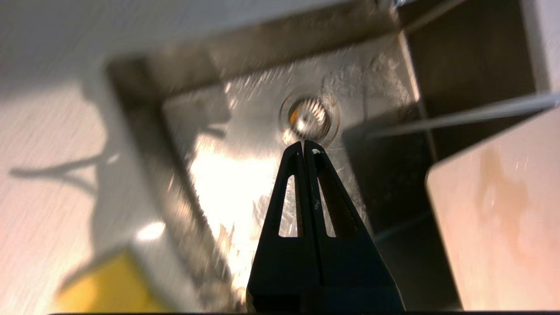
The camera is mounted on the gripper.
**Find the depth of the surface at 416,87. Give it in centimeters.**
Approximately 56.7 centimeters.

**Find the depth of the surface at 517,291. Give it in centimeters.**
Approximately 39.1 centimeters.

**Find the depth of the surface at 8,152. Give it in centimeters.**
Approximately 22.9 centimeters.

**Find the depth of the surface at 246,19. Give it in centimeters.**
Approximately 28.3 centimeters.

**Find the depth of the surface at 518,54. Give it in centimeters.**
Approximately 39.5 centimeters.

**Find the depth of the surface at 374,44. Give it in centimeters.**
Approximately 54.0 centimeters.

